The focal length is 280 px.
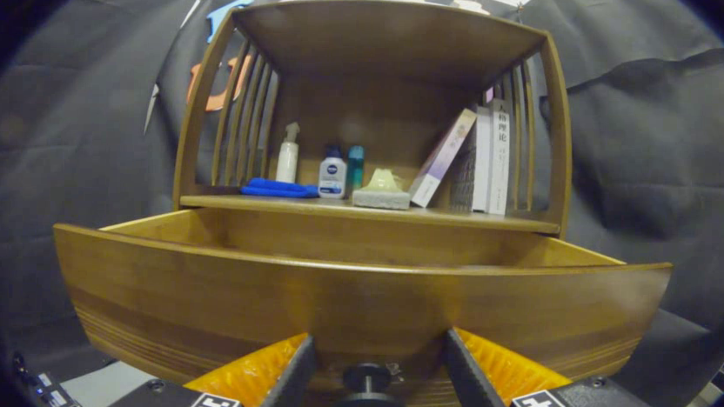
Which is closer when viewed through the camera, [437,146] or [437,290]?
[437,290]

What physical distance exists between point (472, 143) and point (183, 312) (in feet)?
1.836

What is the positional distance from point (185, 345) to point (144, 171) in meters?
1.141

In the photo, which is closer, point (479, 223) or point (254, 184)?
point (479, 223)

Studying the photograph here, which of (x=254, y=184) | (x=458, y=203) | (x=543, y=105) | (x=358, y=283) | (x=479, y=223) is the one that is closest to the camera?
(x=358, y=283)

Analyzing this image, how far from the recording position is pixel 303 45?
1.596 ft

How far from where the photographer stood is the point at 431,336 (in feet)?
0.437

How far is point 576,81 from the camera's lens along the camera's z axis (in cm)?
72.1

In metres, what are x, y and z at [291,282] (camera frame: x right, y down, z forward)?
(-0.036, 0.044, 0.131)

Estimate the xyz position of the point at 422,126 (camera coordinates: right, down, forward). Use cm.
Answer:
(14.7, -22.2, 66.3)

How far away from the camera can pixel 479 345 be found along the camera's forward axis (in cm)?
11.3

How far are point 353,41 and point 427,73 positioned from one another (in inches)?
8.31

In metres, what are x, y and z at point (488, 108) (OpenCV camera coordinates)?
(0.253, -0.230, 0.501)

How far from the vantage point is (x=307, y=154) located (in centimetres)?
67.3

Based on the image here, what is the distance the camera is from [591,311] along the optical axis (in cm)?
13.2

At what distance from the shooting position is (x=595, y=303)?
0.132m

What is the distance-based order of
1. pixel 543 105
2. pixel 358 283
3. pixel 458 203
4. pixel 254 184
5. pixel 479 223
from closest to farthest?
pixel 358 283 → pixel 479 223 → pixel 254 184 → pixel 458 203 → pixel 543 105

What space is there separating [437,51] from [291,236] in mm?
490

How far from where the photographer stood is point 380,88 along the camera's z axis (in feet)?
2.167

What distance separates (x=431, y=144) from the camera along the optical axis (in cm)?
66.4

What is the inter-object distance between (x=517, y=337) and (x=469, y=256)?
25.4 centimetres

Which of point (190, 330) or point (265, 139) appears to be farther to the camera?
point (265, 139)

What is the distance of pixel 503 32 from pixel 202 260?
1.817 ft
